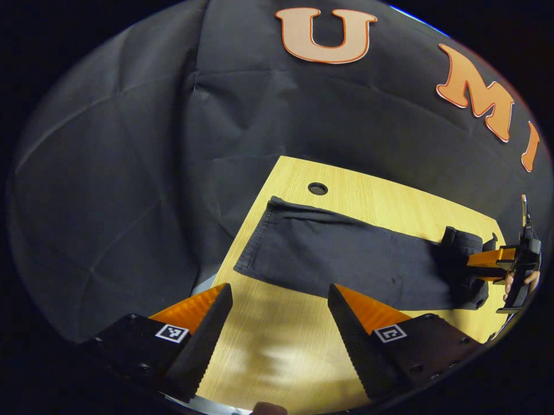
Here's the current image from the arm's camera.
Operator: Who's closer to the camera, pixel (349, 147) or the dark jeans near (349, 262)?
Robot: dark jeans near (349, 262)
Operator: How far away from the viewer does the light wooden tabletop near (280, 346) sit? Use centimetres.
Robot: 19.6
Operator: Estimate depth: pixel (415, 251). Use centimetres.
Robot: 31.9
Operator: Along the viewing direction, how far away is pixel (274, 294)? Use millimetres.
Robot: 264
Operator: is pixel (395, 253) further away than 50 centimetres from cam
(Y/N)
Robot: N
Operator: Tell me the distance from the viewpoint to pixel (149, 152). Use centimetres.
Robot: 36.4
